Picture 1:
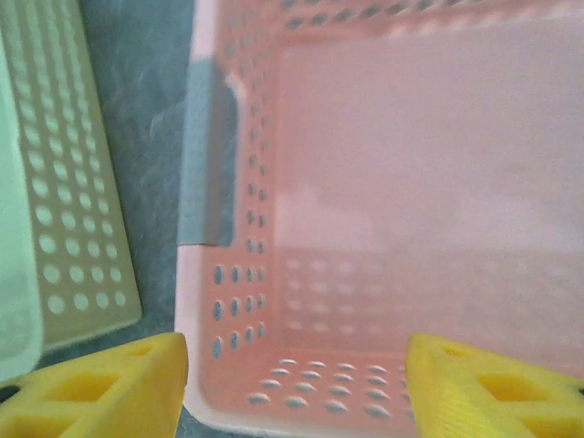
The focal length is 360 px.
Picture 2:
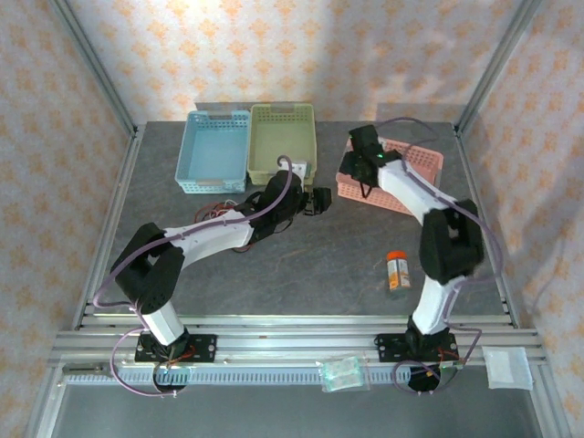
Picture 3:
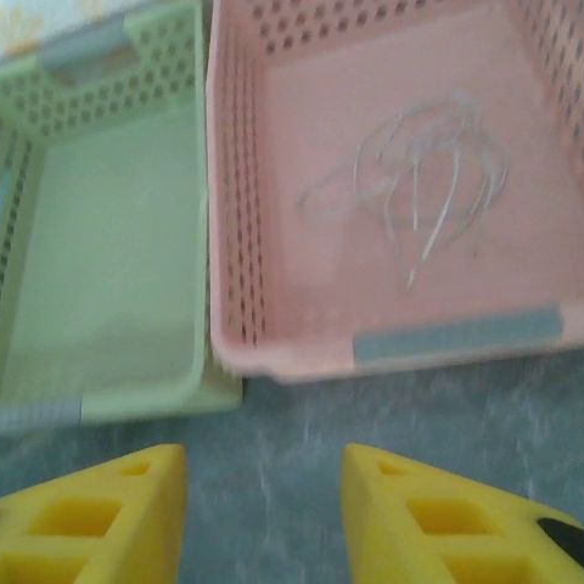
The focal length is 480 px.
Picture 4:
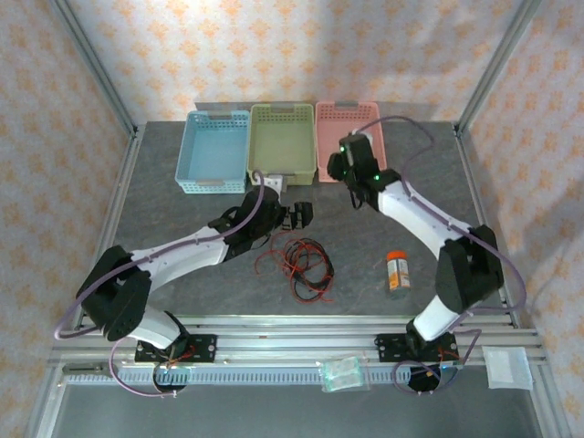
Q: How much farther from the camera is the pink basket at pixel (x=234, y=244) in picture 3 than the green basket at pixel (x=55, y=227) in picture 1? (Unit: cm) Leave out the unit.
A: 8.4
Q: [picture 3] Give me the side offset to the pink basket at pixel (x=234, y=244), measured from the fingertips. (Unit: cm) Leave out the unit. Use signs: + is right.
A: -1.6
